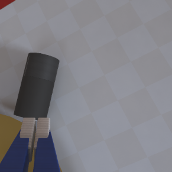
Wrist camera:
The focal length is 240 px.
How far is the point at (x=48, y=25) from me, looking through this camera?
8.2 inches

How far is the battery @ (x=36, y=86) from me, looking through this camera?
6.8 inches

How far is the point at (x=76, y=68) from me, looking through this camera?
7.8 inches

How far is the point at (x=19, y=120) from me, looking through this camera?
7.8 inches

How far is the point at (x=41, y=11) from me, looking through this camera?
8.3 inches

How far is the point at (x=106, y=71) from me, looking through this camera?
7.6 inches

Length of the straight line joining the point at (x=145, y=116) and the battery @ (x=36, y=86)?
3.2 inches

